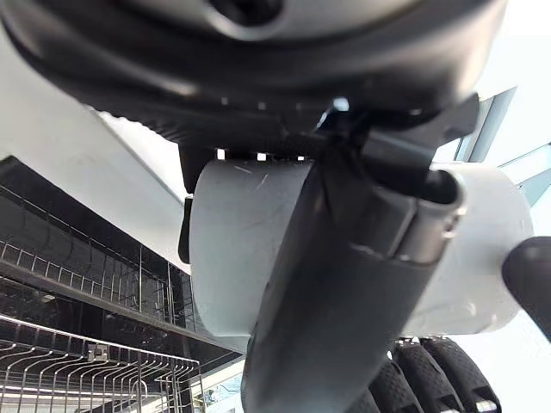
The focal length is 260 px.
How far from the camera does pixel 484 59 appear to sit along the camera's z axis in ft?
0.155

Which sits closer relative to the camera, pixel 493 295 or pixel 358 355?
pixel 358 355

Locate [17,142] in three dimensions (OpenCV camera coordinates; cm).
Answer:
(-11.6, -3.2, 11.1)

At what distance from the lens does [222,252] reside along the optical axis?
3.44 inches

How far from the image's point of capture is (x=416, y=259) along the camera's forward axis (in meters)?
0.055

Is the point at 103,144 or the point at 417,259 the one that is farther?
the point at 103,144

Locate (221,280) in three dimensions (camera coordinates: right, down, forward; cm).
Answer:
(-2.2, 2.1, 8.7)

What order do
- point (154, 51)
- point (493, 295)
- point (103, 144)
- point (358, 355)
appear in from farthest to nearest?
point (103, 144) > point (493, 295) > point (358, 355) > point (154, 51)

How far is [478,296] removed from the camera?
0.297ft

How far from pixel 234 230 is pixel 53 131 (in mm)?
97

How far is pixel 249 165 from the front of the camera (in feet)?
0.327

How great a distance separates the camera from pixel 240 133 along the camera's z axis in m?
0.064

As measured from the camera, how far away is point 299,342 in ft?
0.213

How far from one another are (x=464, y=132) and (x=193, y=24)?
0.062m

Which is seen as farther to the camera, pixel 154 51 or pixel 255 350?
pixel 255 350

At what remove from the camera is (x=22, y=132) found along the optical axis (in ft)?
0.359

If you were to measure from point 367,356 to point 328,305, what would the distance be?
1.8cm

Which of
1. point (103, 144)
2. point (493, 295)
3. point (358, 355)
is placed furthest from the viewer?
point (103, 144)

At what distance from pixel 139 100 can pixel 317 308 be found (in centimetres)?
5.6

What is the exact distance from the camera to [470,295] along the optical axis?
9.1cm

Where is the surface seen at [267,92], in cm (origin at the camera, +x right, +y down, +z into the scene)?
(-0.4, -2.2, 4.7)
